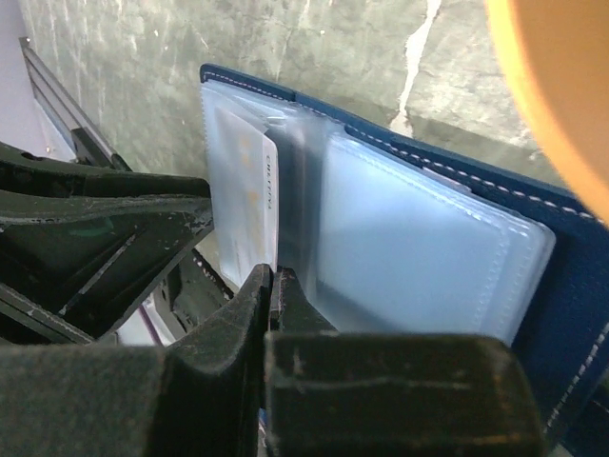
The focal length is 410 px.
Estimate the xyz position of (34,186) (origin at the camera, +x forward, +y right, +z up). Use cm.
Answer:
(17.1, -11.5, 1.8)

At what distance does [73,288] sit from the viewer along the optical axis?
16.7cm

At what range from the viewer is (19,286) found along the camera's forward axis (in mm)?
151

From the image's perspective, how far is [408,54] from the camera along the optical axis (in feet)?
0.331

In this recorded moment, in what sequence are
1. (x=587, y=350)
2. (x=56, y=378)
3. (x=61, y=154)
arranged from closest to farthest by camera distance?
(x=56, y=378) → (x=587, y=350) → (x=61, y=154)

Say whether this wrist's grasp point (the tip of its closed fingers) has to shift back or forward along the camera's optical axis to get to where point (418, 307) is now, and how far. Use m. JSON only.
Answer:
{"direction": "back", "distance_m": 0.037}

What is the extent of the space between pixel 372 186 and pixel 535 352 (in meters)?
0.055

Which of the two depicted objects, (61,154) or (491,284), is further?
(61,154)

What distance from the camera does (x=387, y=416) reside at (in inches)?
1.19

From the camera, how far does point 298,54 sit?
0.130m

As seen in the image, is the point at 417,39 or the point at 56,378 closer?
the point at 56,378

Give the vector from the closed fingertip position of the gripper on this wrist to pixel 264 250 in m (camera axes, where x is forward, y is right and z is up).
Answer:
(0.009, -0.006, 0.009)

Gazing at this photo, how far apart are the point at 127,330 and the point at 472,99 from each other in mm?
578

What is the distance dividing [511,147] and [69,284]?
0.167 meters

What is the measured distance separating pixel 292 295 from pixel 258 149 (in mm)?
53

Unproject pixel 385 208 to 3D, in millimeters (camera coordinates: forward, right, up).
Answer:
(110, 22, 5)

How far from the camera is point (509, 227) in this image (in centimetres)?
8.6

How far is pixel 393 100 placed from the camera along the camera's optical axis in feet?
0.356

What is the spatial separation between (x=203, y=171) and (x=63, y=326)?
9.6 centimetres

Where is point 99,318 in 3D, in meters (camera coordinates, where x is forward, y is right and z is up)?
(0.178, -0.090, -0.039)

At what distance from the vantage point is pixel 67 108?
410 millimetres

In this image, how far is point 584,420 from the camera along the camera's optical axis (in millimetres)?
92

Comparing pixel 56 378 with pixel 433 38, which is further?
pixel 433 38

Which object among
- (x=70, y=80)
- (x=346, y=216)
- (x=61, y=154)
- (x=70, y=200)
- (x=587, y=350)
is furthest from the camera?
(x=61, y=154)

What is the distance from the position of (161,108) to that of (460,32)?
0.181 meters

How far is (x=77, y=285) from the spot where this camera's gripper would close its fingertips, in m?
0.087

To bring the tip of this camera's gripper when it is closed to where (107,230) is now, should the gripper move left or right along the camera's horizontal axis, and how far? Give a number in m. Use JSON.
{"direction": "left", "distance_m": 0.071}
